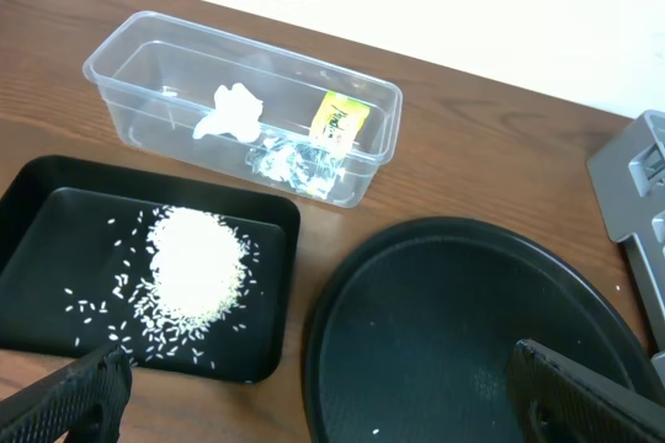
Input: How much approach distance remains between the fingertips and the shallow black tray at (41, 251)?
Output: Still 25.3 centimetres.
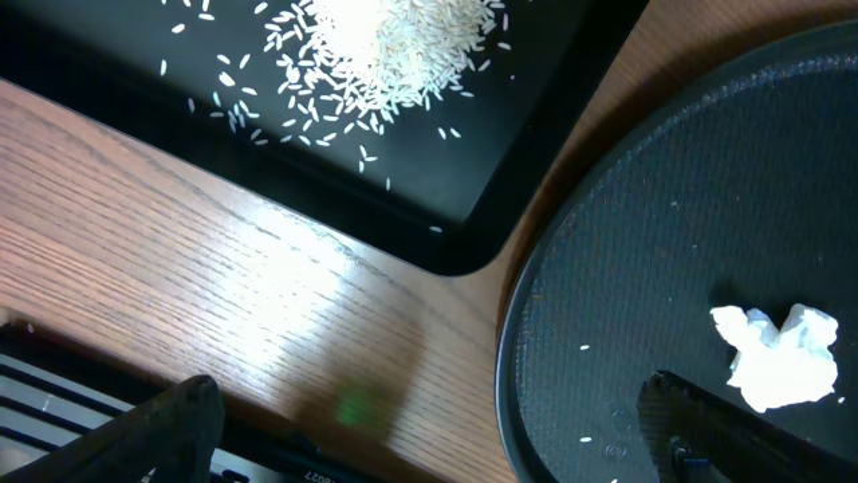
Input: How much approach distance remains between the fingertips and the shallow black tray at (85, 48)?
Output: Still 14.1 centimetres.
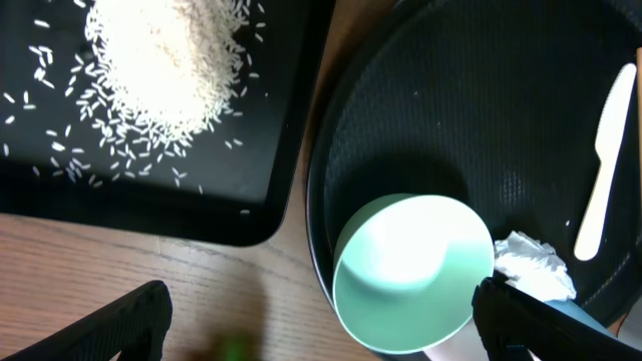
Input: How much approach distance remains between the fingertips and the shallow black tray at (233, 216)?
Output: Still 13.0 centimetres.
